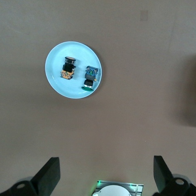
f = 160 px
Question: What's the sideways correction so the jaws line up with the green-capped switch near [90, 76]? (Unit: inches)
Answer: left by 3.0 in

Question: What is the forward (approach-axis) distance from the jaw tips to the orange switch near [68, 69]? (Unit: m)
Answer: roughly 0.346 m

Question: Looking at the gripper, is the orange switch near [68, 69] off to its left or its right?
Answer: left

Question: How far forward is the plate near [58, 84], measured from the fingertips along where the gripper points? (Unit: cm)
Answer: roughly 38.7 cm

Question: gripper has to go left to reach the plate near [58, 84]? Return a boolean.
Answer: true

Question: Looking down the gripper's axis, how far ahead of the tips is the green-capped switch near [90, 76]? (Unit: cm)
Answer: roughly 34.9 cm

